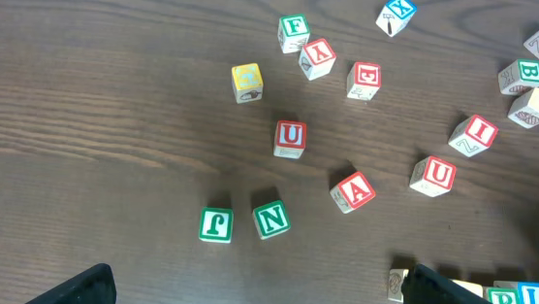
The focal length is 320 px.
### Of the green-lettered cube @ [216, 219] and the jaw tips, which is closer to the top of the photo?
The green-lettered cube @ [216, 219] is closer to the top edge than the jaw tips.

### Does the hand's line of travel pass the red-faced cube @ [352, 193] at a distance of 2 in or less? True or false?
False.

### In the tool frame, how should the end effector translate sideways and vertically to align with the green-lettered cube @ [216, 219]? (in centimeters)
It's 3.7 cm left and 10.2 cm down.

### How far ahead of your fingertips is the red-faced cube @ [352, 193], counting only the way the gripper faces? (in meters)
About 0.203 m, forward only.

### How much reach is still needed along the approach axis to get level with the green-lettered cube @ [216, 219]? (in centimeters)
Approx. 18.0 cm.

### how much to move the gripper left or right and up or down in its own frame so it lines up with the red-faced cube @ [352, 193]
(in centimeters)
You'd move 9.7 cm right and 8.7 cm down.

